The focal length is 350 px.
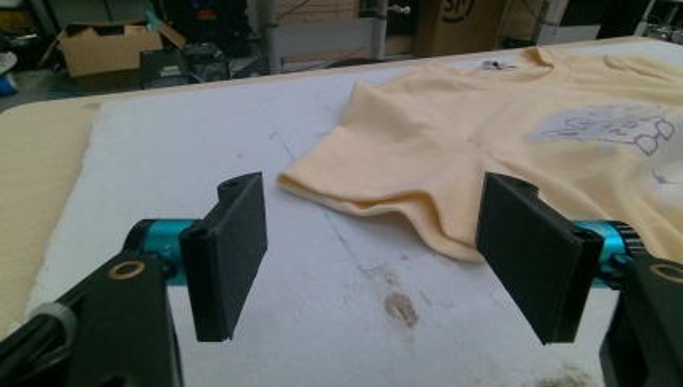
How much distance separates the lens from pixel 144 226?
0.269ft

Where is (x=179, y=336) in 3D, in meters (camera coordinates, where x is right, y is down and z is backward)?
(-0.063, 0.056, -0.136)

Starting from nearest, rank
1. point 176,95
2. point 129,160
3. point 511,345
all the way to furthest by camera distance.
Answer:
point 511,345, point 129,160, point 176,95

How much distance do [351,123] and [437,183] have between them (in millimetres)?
98

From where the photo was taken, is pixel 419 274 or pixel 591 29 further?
pixel 591 29

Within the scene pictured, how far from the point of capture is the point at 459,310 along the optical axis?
14.9cm

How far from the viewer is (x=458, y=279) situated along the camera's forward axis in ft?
0.531

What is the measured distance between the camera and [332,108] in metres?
0.311

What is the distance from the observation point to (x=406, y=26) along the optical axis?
2018 millimetres

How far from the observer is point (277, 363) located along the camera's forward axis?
12.8 centimetres

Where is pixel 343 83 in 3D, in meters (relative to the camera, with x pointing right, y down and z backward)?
(0.002, -0.115, -0.363)

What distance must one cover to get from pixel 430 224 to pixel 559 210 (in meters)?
0.077

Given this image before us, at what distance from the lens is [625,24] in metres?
1.530

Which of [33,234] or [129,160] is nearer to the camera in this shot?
[33,234]

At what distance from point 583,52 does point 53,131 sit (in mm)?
640

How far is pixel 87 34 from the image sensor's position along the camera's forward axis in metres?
1.792

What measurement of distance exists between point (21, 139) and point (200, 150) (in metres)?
0.167

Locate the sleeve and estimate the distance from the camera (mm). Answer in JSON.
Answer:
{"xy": [379, 173], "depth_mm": 229}
